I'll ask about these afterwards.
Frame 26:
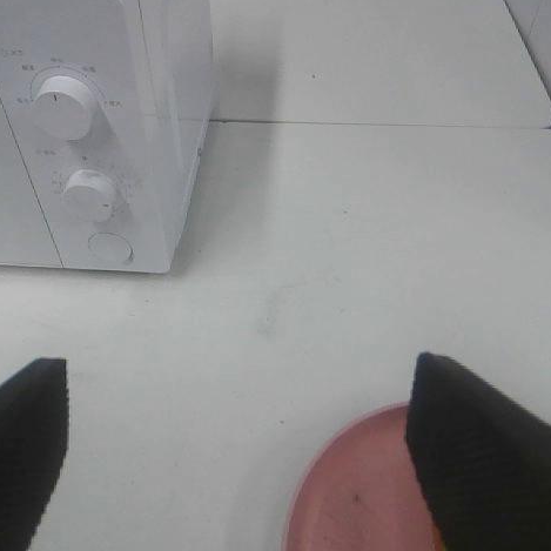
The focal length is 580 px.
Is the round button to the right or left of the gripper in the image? Left
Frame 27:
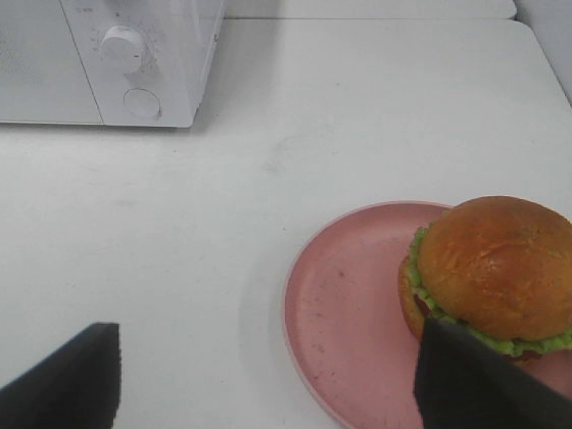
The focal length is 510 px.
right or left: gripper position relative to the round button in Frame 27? Right
